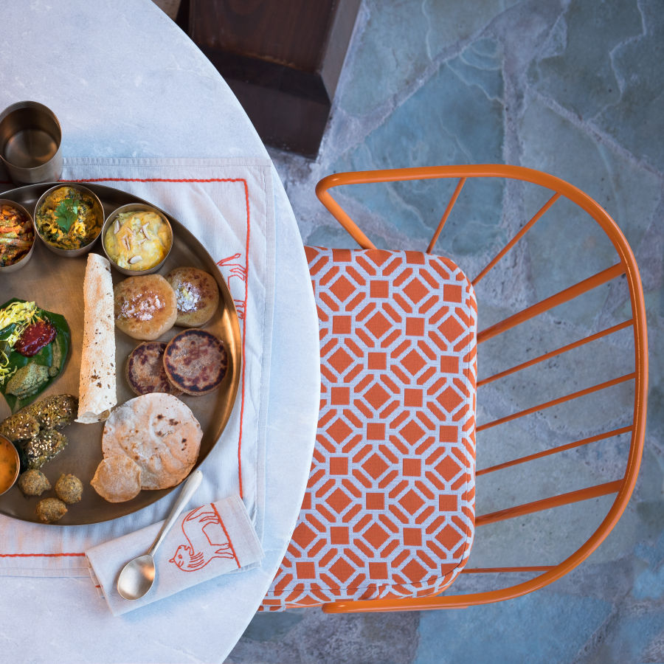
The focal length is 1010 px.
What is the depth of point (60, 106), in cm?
108.7
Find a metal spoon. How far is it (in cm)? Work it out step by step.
Pixel: (145, 563)
Endpoints: (125, 598), (200, 471)
Size in pixels = sqrt((200 - 125)**2 + (598 - 471)**2) = 147 px
True size ~ 14.6 cm
Distance from the camera = focal length * true size / size in pixels = 1010 * 14.6 / 147 = 100.3 cm
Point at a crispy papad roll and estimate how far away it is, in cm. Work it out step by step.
Pixel: (97, 344)
Endpoints: (95, 421), (98, 254)
Size in pixels = sqrt((98 - 95)**2 + (421 - 254)**2) = 167 px
True size ~ 16.8 cm
Distance from the camera = focal length * true size / size in pixels = 1010 * 16.8 / 167 = 101.6 cm
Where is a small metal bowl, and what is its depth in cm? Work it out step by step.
Pixel: (96, 207)
Endpoints: (67, 257), (72, 182)
Size in pixels = sqrt((72 - 67)**2 + (257 - 182)**2) = 75 px
True size ~ 7.7 cm
Distance from the camera = focal length * true size / size in pixels = 1010 * 7.7 / 75 = 103.7 cm
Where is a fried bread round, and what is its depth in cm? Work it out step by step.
Pixel: (155, 438)
Endpoints: (113, 410), (193, 465)
Size in pixels = sqrt((193 - 113)**2 + (465 - 410)**2) = 97 px
True size ~ 9.8 cm
Distance from the camera = focal length * true size / size in pixels = 1010 * 9.8 / 97 = 102.0 cm
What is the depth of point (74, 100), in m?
1.091
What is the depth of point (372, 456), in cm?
124.0
